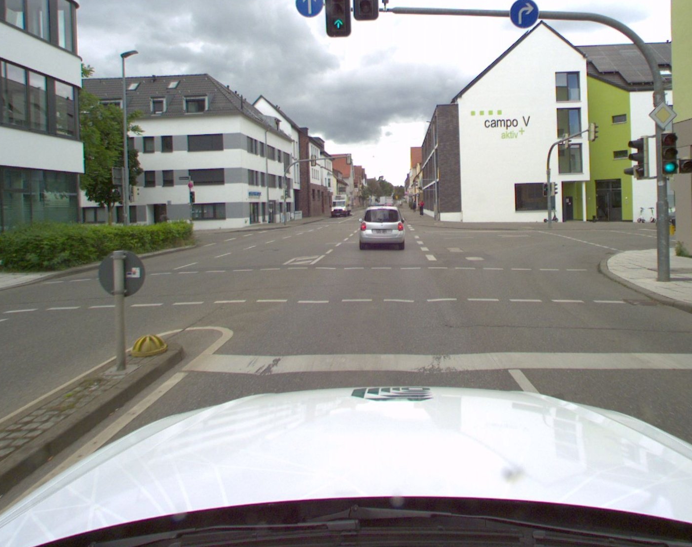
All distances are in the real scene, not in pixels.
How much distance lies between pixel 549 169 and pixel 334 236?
841 inches

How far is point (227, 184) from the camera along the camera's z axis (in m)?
39.0

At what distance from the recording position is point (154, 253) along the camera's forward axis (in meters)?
20.7

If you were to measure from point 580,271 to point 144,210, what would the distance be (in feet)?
120

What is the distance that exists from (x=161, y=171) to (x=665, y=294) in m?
38.4

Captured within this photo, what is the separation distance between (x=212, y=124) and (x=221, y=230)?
27.7 ft

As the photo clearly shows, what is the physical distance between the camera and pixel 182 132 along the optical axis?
38.8 meters

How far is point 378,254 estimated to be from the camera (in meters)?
15.5

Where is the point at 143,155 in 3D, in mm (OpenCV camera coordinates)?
(-16264, -9519, 39335)

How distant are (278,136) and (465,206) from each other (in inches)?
890

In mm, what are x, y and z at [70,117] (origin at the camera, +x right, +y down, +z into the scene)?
(-11924, -6757, 21183)

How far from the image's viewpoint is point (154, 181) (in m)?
39.6

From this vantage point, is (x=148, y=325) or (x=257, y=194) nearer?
(x=148, y=325)

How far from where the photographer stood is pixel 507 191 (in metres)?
37.5

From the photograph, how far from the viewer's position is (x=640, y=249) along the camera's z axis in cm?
1505

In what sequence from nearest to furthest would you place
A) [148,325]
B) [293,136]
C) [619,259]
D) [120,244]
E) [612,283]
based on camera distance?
[148,325], [612,283], [619,259], [120,244], [293,136]

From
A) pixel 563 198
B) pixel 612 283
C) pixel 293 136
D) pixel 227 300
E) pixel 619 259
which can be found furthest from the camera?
pixel 293 136

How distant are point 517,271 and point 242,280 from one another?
634 cm

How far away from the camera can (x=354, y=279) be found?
10423mm

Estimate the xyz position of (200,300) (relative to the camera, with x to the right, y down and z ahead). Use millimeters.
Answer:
(-2521, 423, 8794)

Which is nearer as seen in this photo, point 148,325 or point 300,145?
point 148,325

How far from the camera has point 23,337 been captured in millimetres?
7032

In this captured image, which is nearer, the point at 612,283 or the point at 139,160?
the point at 612,283
